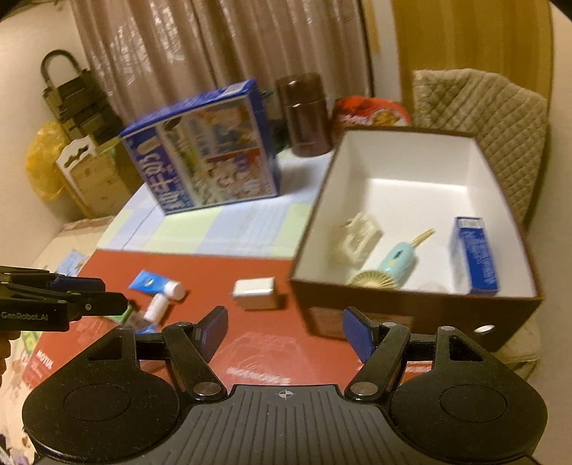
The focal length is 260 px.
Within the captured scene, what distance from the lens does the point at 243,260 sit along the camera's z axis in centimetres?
43.3

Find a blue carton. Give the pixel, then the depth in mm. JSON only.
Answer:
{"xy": [477, 256], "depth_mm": 255}

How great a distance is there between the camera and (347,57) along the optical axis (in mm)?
1163

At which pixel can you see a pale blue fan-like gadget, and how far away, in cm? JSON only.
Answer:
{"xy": [387, 267], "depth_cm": 32.3}

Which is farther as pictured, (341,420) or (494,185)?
(494,185)

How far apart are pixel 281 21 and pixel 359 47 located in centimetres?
42.7

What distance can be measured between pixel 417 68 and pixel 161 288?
732 millimetres

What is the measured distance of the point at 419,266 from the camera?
34.4 cm

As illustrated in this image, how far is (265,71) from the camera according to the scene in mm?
1307

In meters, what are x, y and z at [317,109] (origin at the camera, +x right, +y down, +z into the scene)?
(0.073, -0.310, 0.544)

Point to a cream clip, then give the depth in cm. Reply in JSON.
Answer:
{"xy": [359, 234], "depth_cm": 37.0}

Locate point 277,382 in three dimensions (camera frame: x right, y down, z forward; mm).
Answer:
(-8, 155, 281)

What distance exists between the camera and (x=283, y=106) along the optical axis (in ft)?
1.82

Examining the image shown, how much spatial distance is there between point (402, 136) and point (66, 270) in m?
1.19

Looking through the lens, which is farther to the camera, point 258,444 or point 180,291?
point 180,291

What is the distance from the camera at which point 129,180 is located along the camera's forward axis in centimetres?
119.0

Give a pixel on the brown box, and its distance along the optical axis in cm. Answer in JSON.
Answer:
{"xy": [414, 307], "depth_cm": 20.9}

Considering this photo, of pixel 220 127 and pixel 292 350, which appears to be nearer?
pixel 292 350

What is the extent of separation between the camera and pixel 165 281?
1.333 ft

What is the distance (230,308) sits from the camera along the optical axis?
37.1 cm

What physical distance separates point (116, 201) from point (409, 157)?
1.38m
